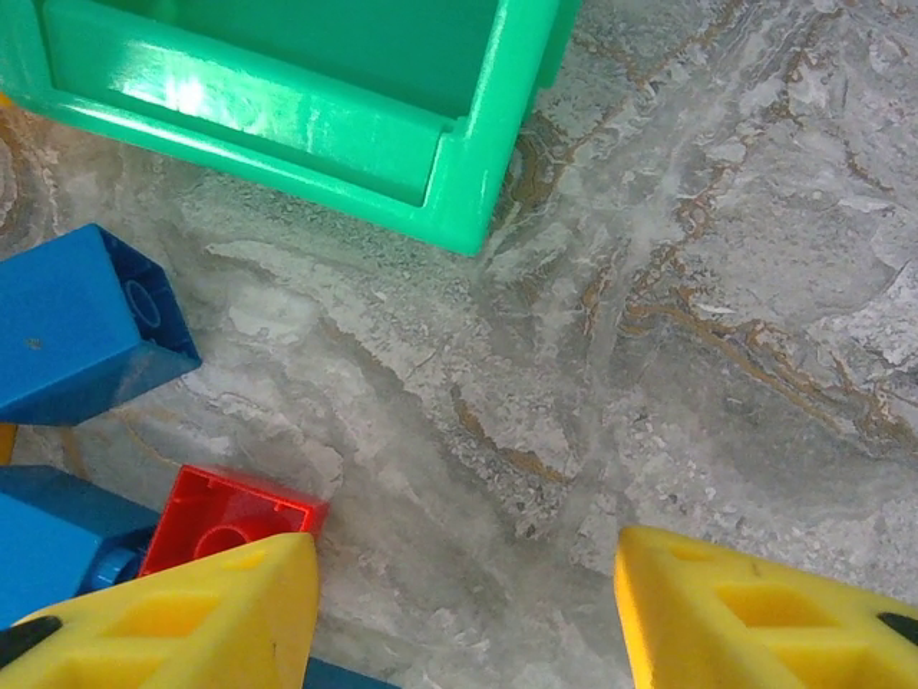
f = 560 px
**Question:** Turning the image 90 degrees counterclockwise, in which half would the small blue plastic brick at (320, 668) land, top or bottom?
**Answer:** Bottom.

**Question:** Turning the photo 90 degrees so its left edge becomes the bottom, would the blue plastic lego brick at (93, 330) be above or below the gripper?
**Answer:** Below.

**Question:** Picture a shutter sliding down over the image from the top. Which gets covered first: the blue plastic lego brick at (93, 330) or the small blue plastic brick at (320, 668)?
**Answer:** The blue plastic lego brick.

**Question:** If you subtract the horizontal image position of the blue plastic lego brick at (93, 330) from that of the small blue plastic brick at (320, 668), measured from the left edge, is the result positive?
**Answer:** Yes.

